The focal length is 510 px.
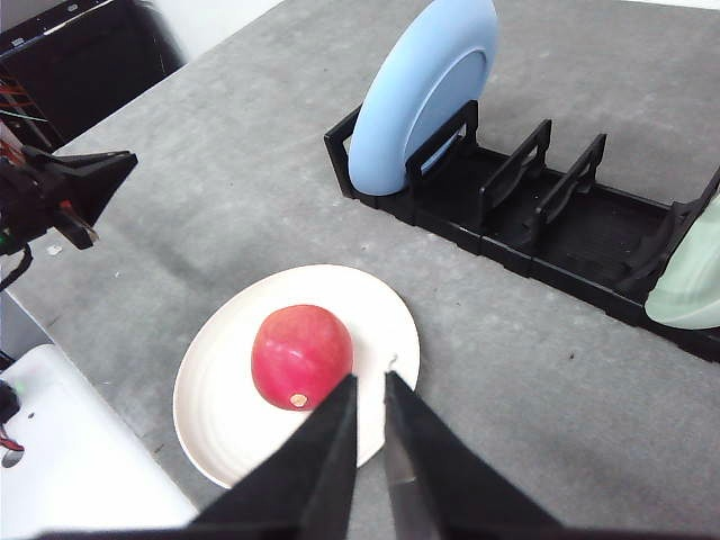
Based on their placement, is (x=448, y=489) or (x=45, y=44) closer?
(x=448, y=489)

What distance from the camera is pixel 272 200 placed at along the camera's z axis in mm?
582

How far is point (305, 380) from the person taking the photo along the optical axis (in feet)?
1.162

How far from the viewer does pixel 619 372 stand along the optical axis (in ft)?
1.208

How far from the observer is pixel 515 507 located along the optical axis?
71mm

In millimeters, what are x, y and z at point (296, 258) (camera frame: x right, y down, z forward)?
(-75, -11, 516)

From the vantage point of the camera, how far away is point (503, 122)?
22.86 inches

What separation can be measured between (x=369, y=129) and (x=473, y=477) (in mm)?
349

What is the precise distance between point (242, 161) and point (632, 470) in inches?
20.86

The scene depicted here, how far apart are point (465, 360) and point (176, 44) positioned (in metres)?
1.561

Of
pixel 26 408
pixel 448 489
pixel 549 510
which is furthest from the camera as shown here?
pixel 26 408

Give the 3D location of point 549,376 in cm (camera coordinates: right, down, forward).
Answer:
(13.3, 8.0, 37.8)

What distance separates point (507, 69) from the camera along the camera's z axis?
25.46 inches

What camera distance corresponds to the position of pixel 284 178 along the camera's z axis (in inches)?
23.79

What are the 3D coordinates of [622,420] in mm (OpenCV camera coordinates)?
(171, 103, 347)

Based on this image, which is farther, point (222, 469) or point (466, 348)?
point (466, 348)

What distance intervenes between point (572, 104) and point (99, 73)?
1.407 m

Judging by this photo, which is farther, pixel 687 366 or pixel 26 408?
pixel 26 408

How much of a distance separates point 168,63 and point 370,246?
143.3cm

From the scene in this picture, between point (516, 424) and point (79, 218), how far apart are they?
1.243ft

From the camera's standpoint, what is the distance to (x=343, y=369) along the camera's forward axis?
37.0 centimetres

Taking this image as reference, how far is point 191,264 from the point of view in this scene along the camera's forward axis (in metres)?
0.543

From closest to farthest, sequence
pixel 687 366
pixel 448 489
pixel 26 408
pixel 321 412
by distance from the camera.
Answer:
pixel 448 489 → pixel 321 412 → pixel 687 366 → pixel 26 408
